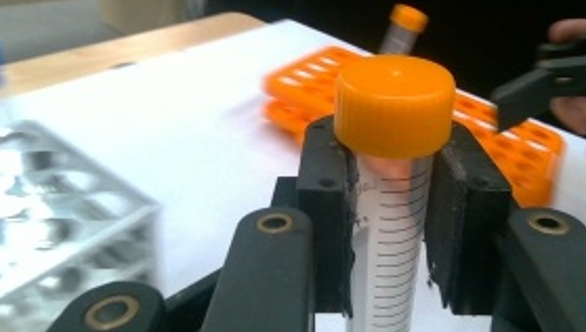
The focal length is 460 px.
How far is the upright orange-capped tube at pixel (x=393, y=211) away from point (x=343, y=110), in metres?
About 0.024 m.
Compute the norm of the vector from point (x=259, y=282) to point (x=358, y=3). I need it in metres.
About 1.322 m.
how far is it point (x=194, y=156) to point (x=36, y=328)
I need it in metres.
About 0.192 m.
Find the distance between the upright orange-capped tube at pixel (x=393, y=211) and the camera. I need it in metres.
About 0.094 m.
